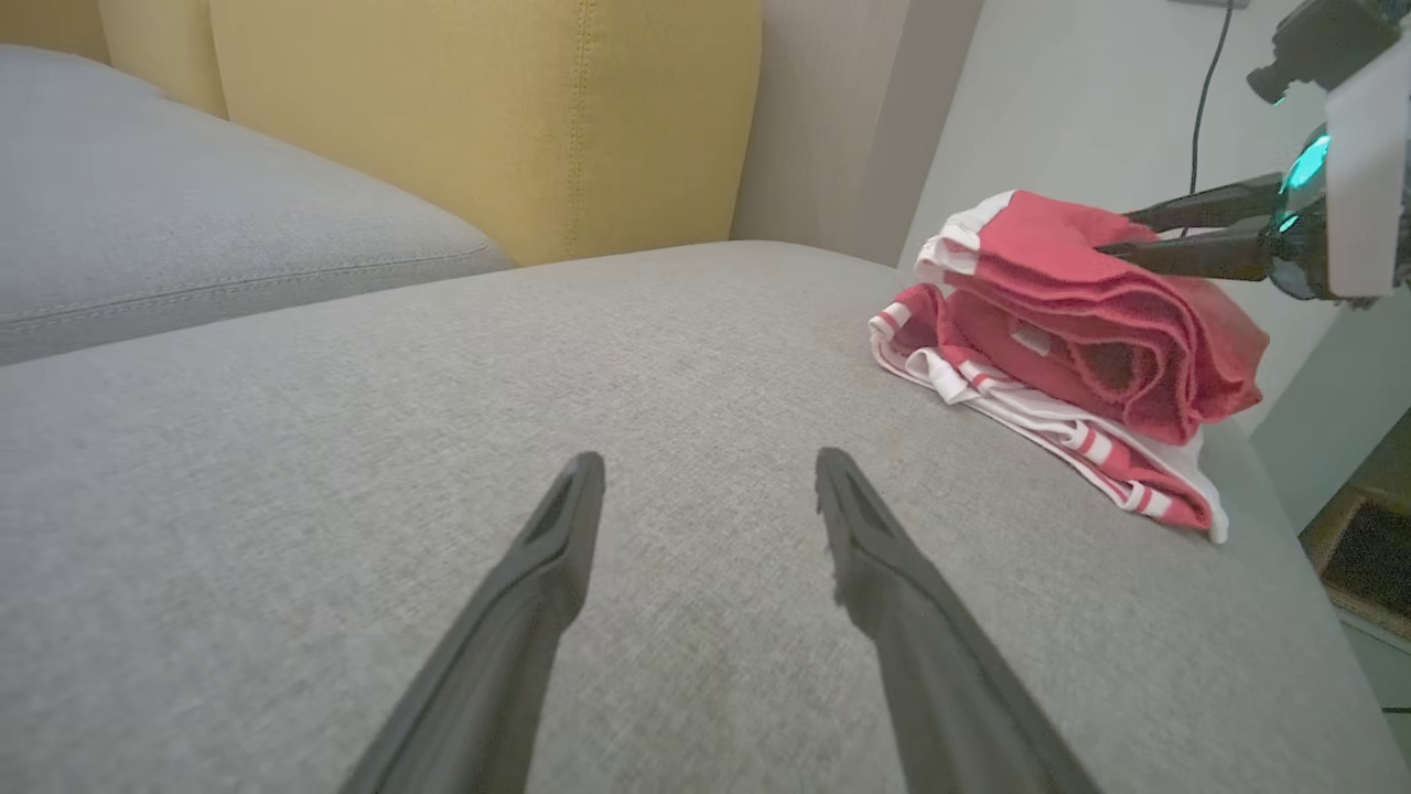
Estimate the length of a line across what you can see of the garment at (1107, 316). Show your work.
True size ~ 14.2 cm
Edge pixels: (940, 232), (1259, 392)
Apparent size = sqrt((1259 - 940)**2 + (392 - 232)**2) = 357 px
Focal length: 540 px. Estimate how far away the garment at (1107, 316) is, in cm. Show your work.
Depth = focal length * true size / apparent size = 540 * 14.2 / 357 = 21.5 cm
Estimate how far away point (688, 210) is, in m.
0.636
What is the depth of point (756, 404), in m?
0.213
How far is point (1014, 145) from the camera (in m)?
0.741
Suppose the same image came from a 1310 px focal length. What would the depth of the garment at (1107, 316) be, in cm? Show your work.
Depth = focal length * true size / apparent size = 1310 * 14.2 / 357 = 52.1 cm
